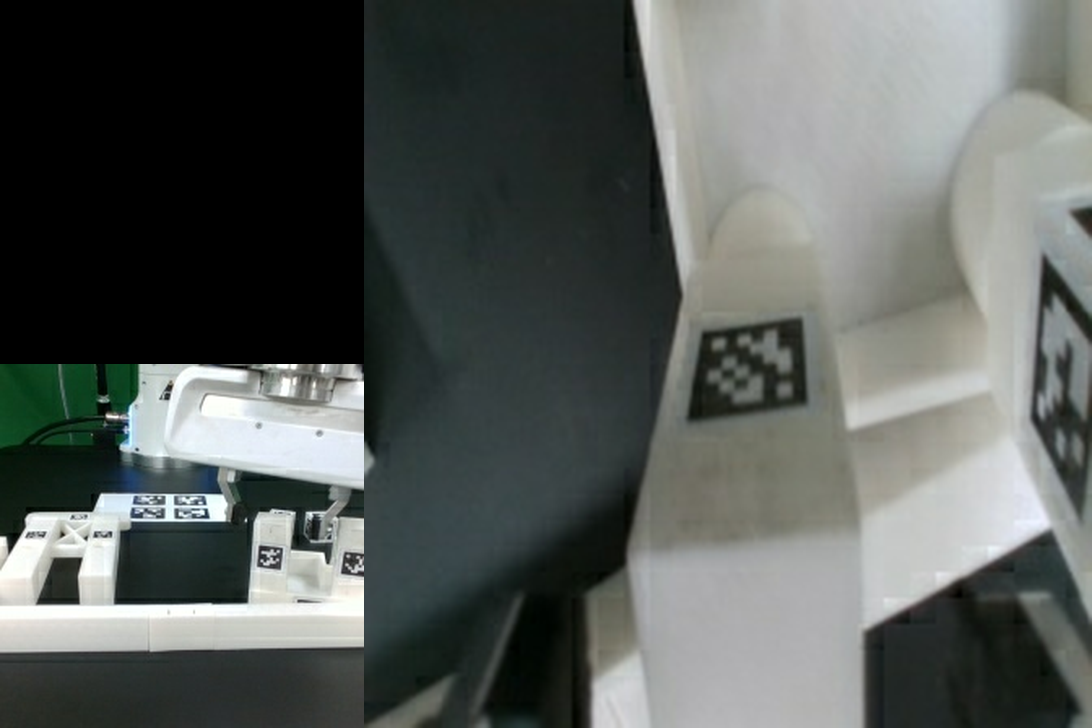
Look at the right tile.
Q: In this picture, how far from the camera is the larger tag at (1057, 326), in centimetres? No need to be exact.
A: Close to 10 centimetres.
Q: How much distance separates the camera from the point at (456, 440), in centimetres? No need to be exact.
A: About 18 centimetres.
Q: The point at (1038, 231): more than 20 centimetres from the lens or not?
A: No
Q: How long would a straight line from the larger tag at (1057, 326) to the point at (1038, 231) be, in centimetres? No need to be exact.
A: They're about 1 centimetre apart.
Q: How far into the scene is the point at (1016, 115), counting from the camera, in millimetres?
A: Somewhere near 131 millimetres.
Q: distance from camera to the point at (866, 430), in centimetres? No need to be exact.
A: 14 centimetres, roughly.
